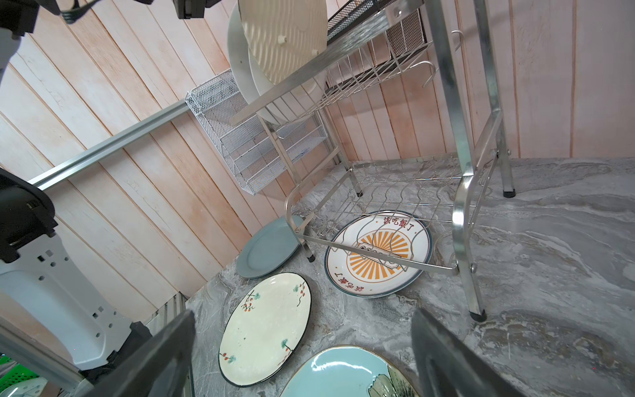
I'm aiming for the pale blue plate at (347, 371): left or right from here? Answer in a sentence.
In this image, the pale blue plate at (347, 371) sits on the gripper's right.
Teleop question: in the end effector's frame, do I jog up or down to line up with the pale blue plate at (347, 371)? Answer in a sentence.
In the gripper's frame, pointing straight at the pale blue plate at (347, 371) requires the gripper to move down.
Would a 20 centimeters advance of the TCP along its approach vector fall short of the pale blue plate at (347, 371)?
No.
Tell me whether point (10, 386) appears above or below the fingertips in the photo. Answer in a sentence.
In the photo, point (10, 386) is below the fingertips.
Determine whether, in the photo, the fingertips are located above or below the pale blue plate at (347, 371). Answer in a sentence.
In the photo, the fingertips are above the pale blue plate at (347, 371).
